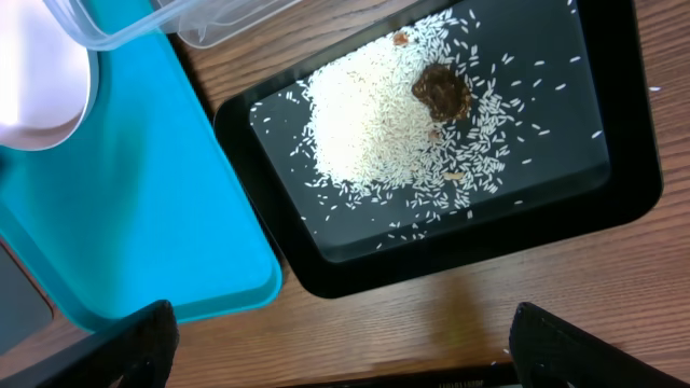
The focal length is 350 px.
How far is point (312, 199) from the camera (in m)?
0.31
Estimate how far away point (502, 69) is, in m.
0.24
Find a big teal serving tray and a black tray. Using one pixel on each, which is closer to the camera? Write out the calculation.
Big teal serving tray: at (130, 230), depth ≈ 36.7 cm
Black tray: at (599, 190), depth ≈ 26.5 cm
Compare the depths: 26.5 < 36.7
Closer: black tray
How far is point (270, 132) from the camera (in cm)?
29.3
